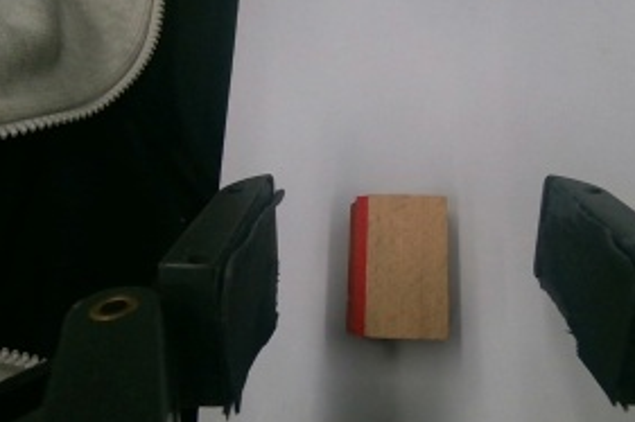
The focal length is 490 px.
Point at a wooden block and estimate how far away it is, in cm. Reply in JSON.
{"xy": [401, 267], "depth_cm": 12.2}
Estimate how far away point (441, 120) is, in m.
0.147
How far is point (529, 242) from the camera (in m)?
0.136
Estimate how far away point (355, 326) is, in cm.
12.3
